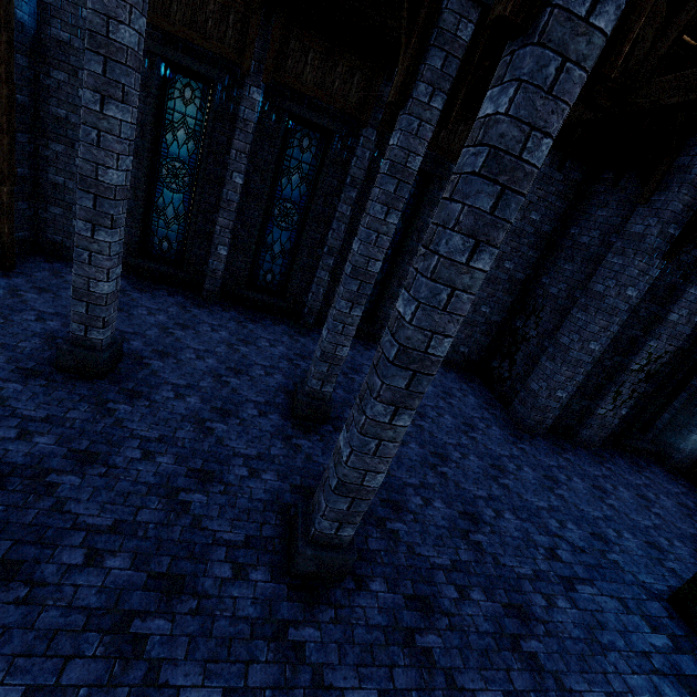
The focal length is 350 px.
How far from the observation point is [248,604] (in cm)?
380

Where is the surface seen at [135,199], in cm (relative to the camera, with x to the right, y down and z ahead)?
(-565, -395, 934)

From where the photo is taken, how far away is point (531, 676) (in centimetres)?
418

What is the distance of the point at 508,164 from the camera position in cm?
257

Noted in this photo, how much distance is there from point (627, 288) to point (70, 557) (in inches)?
441

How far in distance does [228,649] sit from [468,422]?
7486 millimetres

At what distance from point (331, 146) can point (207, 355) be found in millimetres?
6257

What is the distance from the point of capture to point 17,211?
839 cm

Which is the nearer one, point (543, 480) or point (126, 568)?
point (126, 568)

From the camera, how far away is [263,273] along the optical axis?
10867mm

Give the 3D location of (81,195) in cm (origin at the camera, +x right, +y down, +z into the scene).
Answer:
(-368, -211, 485)

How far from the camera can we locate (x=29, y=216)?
883cm

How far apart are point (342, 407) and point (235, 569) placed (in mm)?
4182

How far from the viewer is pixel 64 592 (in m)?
3.34

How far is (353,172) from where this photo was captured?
948 centimetres

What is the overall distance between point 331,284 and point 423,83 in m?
6.60

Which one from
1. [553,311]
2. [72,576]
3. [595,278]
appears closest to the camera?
[72,576]

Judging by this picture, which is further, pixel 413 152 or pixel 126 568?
pixel 413 152

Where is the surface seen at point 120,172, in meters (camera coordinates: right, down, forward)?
(-3.16, -2.44, 4.86)

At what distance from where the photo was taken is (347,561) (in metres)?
4.17

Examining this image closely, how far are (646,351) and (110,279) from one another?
12200 mm

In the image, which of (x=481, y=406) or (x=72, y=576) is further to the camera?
(x=481, y=406)

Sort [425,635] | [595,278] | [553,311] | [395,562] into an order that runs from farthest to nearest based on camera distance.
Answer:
[553,311], [595,278], [395,562], [425,635]
